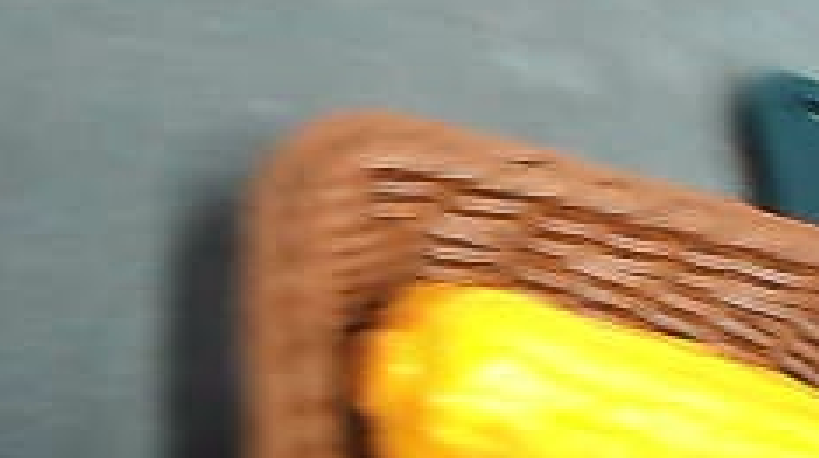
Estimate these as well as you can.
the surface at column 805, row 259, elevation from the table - 6.1 centimetres
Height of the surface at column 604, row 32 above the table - 0.0 centimetres
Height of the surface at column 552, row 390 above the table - 6.1 centimetres
